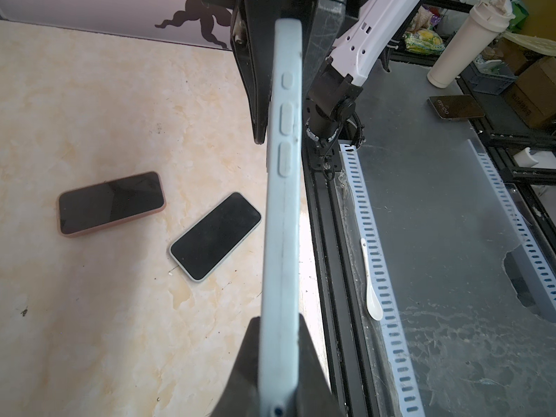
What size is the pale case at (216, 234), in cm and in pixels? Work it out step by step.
Real size ≈ 14.9 cm
Edge pixels: (181, 268), (250, 203)
Size in pixels = √((250 − 181)² + (268 − 203)²) = 95 px
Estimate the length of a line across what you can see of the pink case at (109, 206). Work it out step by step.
Real size ≈ 7.5 cm
Edge pixels: (104, 182), (114, 225)
Size in pixels = √((114 − 104)² + (225 − 182)²) = 44 px
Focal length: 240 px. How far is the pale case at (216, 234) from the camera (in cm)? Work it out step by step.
Depth = focal length × real size ÷ size in pixels = 240 × 14.9 ÷ 95 = 37.6 cm
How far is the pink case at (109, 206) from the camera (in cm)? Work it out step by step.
Depth = focal length × real size ÷ size in pixels = 240 × 7.5 ÷ 44 = 40.9 cm
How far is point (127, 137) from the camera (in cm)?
45.2
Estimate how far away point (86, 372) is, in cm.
29.5
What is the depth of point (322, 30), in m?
0.132
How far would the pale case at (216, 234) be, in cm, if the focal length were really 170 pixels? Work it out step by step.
Depth = focal length × real size ÷ size in pixels = 170 × 14.9 ÷ 95 = 26.7 cm
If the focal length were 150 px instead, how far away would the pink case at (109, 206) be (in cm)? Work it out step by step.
Depth = focal length × real size ÷ size in pixels = 150 × 7.5 ÷ 44 = 25.6 cm
